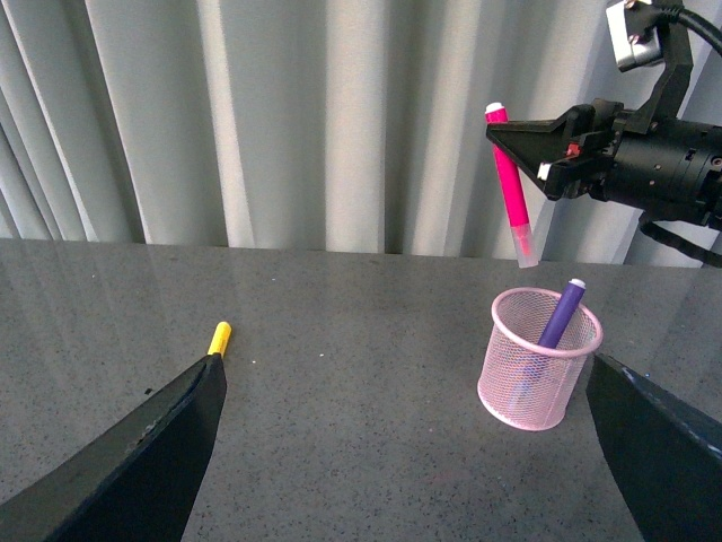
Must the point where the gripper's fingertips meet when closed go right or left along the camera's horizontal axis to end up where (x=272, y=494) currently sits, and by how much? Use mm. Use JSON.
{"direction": "left", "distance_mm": 75}

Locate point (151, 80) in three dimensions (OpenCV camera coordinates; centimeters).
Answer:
(-25.5, -24.0, 54.6)

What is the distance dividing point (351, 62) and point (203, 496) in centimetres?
46.6

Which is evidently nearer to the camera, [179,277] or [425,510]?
[425,510]

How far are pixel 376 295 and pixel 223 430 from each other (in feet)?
0.847

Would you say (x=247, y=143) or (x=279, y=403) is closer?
(x=279, y=403)

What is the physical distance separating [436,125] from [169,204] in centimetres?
38.4

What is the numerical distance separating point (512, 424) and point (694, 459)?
351 millimetres

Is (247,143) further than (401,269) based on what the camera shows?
No

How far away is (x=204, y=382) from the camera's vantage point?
8.8 cm

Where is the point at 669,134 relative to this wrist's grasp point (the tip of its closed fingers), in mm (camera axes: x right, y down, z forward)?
(168, -103, 154)

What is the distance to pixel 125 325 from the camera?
1.645 ft

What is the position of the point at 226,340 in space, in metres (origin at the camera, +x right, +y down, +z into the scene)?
(-0.141, 0.066, 0.473)

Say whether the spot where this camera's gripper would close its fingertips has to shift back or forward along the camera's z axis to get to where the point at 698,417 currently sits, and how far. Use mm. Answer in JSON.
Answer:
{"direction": "back", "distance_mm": 23}

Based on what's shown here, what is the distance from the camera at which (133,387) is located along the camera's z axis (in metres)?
0.421

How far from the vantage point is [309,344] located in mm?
484

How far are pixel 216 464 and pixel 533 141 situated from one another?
0.337 m

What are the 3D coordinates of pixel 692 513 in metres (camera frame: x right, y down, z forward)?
(0.054, 0.038, 0.073)

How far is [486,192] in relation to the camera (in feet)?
2.153

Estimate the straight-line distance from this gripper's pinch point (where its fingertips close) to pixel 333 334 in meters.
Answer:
0.403

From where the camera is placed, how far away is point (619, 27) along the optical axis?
0.879 ft

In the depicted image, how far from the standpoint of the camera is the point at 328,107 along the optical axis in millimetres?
568

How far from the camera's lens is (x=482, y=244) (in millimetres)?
695

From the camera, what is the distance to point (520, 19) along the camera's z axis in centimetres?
54.0

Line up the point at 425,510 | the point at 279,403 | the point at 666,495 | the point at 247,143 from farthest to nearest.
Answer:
the point at 247,143
the point at 279,403
the point at 425,510
the point at 666,495

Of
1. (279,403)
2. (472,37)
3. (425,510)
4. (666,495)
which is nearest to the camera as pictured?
(666,495)

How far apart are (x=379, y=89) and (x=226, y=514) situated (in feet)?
1.525
